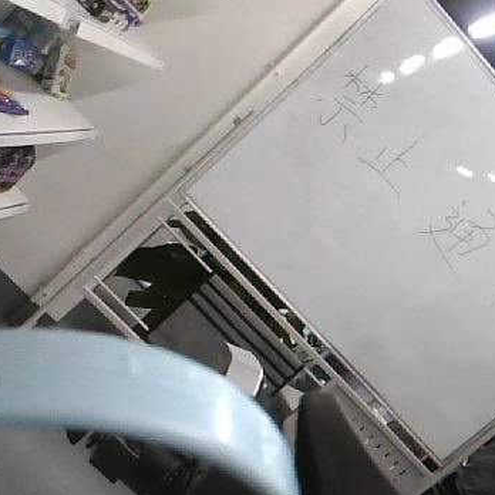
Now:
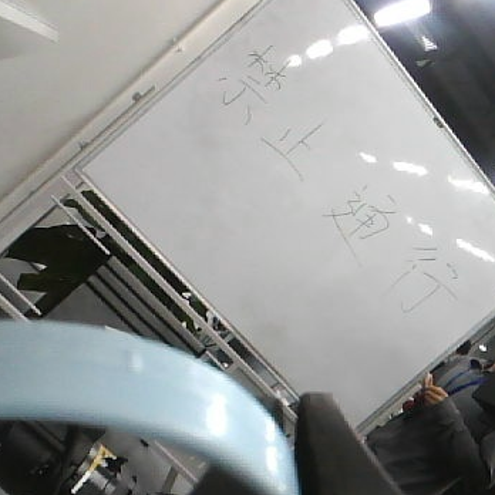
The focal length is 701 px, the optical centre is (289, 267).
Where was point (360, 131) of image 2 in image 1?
[458, 146]
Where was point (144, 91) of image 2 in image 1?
[244, 115]
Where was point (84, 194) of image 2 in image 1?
[187, 214]
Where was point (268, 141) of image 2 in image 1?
[364, 159]
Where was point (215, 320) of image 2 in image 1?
[311, 336]
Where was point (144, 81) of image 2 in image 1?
[243, 105]
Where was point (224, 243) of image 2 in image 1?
[321, 261]
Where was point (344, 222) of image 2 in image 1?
[443, 238]
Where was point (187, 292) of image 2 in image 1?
[284, 308]
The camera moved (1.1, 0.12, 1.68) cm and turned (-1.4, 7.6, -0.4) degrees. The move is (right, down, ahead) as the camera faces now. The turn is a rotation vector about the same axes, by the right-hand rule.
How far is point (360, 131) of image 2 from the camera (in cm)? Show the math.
Same point in image 1: (458, 146)
Lens distortion: small
With the camera's turn undone = (458, 146) rotated by (1.4, -7.6, 0.4) degrees = (364, 132)
Parallax in x = 364 - 360 = 4 px, too small to triangulate
Depth ≈ 204.5 cm
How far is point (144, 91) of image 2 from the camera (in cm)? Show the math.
Same point in image 1: (244, 115)
Lens distortion: small
With the camera's turn undone = (244, 115) rotated by (1.4, -7.6, 0.4) degrees = (150, 93)
Parallax in x = 150 - 144 = 6 px, too small to triangulate
Depth ≈ 226.2 cm
